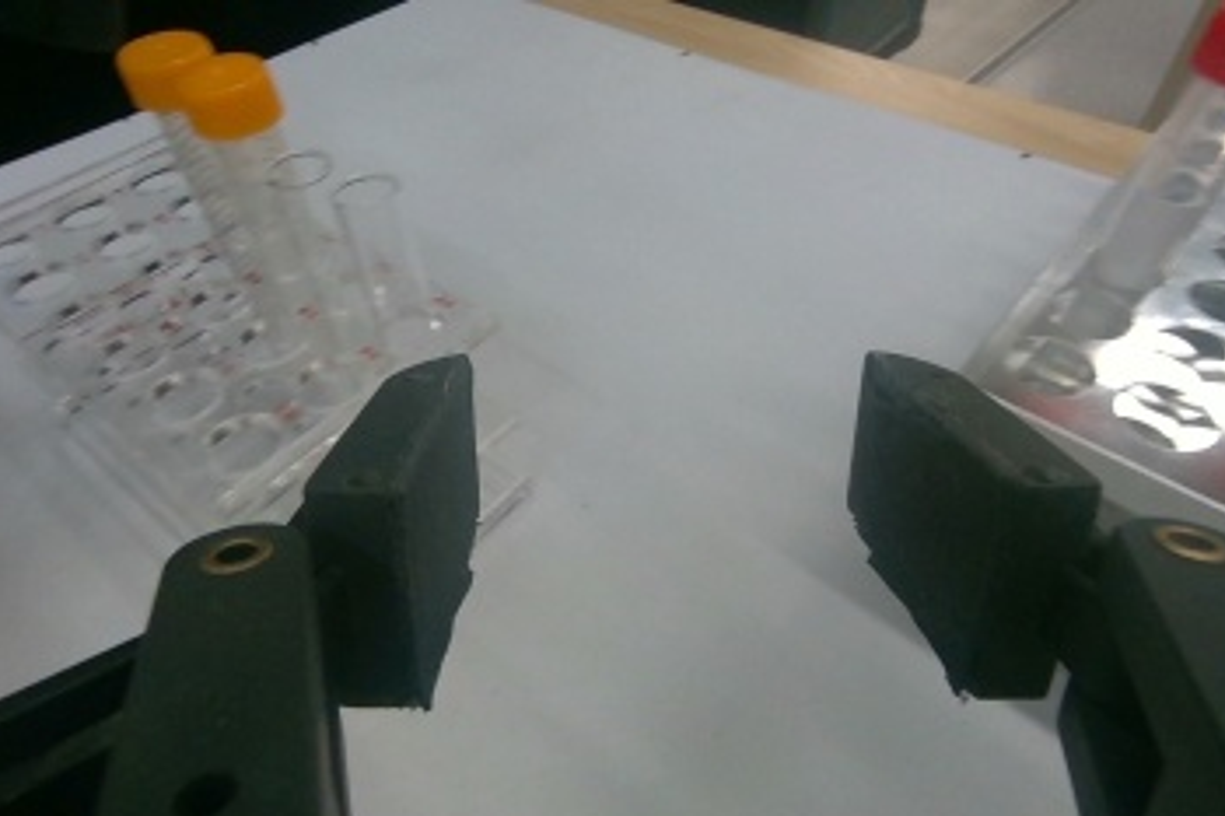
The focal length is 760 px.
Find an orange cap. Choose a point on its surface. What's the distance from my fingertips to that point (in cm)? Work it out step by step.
Where the fingertips would meet: at (672, 464), depth ~ 11.2 cm
Orange cap: at (229, 96), depth ~ 16.5 cm
Ahead = object depth - fingertip depth = 16.5 - 11.2 = 5.3 cm
Right of the fingertips ~ -9.2 cm
Down from the fingertips ~ -7.7 cm
Distance = sqrt(ahead**2 + right**2 + down**2) = sqrt(5.3**2 + (-9.2)**2 + (-7.7)**2) = 13.1 cm
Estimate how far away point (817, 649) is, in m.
0.202
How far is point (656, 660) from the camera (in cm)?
20.2
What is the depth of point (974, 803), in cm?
17.5
